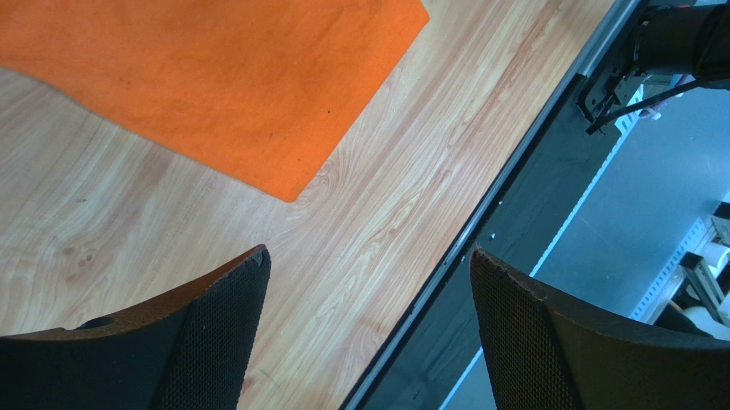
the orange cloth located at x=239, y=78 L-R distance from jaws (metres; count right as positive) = -0.082
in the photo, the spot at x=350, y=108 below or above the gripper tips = above
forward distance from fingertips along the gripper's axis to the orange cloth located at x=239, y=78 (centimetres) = 12.8
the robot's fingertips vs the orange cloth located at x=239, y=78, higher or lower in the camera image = lower
